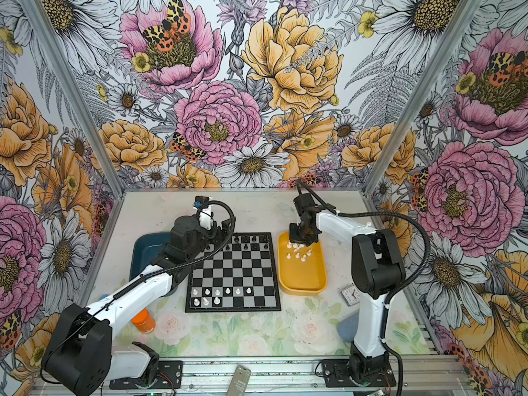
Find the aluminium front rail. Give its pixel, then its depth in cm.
(291, 374), 77.1 cm
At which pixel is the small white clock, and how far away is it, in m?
(349, 294), 0.889 m
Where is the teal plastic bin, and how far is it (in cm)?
(145, 246), 96.1 cm
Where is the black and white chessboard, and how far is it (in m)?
(242, 277), 0.934 m
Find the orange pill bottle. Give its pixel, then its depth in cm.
(143, 320), 75.8 cm
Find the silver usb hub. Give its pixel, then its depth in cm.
(238, 388), 69.7 cm
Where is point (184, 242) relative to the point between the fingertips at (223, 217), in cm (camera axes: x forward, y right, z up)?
-20.2, -8.6, -5.5
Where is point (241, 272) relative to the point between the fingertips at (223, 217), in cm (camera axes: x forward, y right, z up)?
12.8, 6.0, -20.0
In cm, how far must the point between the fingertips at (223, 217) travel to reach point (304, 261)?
38.1
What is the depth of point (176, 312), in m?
0.874
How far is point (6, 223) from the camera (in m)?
0.651
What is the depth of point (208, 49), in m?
0.825
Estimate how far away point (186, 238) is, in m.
0.620
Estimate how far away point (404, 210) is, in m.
1.033
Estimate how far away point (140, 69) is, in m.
0.864
